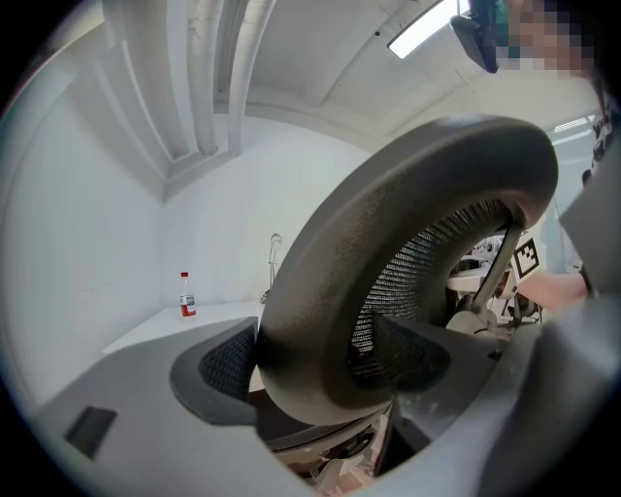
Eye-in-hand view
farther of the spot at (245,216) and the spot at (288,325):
The spot at (245,216).
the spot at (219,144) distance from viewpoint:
921 millimeters.
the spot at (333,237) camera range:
74 millimeters.
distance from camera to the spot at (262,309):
741 millimeters.
